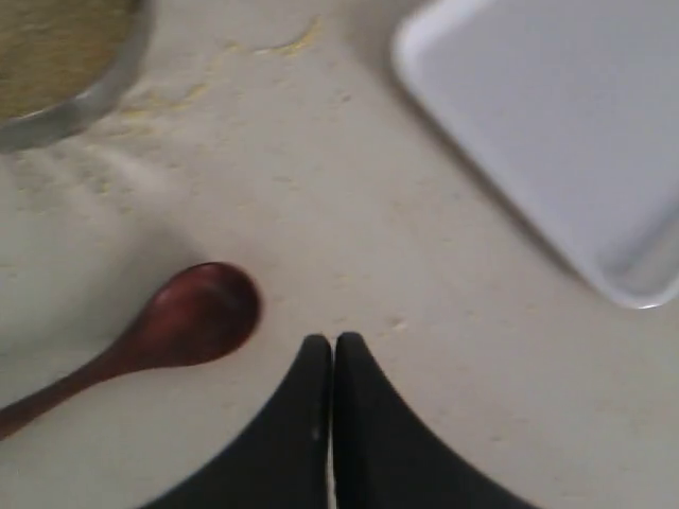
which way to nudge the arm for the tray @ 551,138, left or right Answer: Easy: right.
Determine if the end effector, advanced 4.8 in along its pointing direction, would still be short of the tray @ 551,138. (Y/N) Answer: Y
